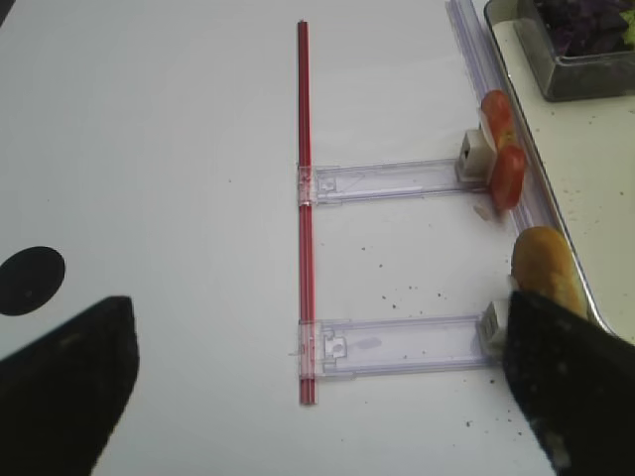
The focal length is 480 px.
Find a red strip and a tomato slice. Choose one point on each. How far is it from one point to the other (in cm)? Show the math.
Red strip: pixel (308, 290), depth ≈ 35.8 cm
Tomato slice: pixel (508, 174), depth ≈ 33.7 cm
Gap in the image plane ≈ 16.2 cm
Depth gap = 35.8 - 33.7 = 2.1 cm
Straight-line distance = √(gap in the image plane² + depth gap²) = √(16.2² + 2.1²) = 16.3 cm
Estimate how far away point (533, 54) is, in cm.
45.5
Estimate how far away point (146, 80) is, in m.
0.504
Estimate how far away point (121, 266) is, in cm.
38.4
